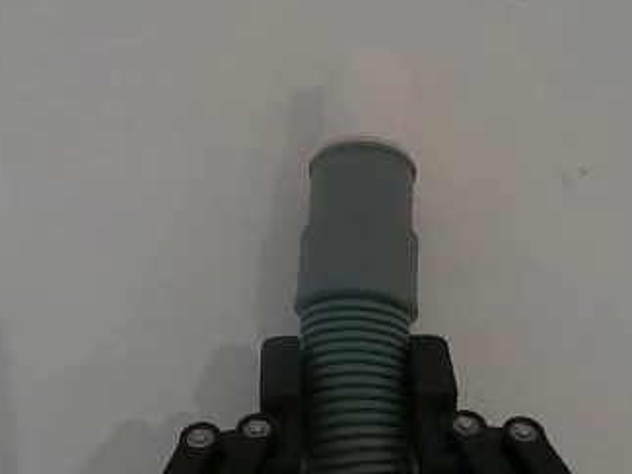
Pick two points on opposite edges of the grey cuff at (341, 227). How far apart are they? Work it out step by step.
Physical size: about 2.6 cm
Opposite edges: (303, 225), (414, 231)
Size in the image = sqrt((414 - 303)^2 + (231 - 225)^2) = 111 px
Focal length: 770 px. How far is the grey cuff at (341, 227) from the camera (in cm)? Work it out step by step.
Distance = focal length * physical size / size in the image = 770 * 2.6 / 111 = 18.0 cm
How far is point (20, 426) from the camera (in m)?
0.191
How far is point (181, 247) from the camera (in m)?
0.213
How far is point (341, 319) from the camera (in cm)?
16.6
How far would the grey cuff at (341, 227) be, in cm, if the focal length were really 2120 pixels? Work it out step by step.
Distance = focal length * physical size / size in the image = 2120 * 2.6 / 111 = 49.7 cm
